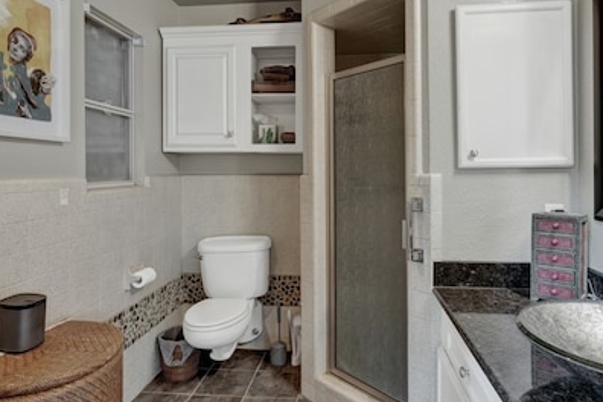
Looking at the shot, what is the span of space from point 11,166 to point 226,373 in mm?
1762

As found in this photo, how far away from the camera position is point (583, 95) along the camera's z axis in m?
1.37

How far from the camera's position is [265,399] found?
2306mm

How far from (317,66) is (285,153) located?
0.71m

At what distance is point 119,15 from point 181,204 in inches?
51.1

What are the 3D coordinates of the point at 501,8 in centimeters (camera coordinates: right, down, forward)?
(78, -75, 137)

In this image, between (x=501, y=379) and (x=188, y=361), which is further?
(x=188, y=361)

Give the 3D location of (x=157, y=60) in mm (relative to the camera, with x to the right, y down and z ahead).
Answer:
(-927, -927, 2465)

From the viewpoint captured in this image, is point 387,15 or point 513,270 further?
point 387,15

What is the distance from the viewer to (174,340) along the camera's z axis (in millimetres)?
2543

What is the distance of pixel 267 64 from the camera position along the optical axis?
2.62 m

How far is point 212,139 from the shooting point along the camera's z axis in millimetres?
2503

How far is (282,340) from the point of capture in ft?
9.27

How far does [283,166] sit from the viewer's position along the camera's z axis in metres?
2.71

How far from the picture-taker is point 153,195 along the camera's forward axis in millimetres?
2459

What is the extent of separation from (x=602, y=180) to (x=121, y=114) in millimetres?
2365

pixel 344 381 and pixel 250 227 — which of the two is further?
pixel 250 227

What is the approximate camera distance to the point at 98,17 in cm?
193

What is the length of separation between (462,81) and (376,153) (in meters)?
0.56

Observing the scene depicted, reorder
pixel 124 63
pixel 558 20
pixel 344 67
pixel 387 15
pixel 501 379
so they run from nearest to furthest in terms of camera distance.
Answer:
pixel 501 379
pixel 558 20
pixel 387 15
pixel 124 63
pixel 344 67

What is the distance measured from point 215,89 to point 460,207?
5.57 ft

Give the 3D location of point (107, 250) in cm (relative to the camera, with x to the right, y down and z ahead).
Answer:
(-96, 23, 201)

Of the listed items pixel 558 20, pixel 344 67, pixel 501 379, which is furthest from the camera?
pixel 344 67
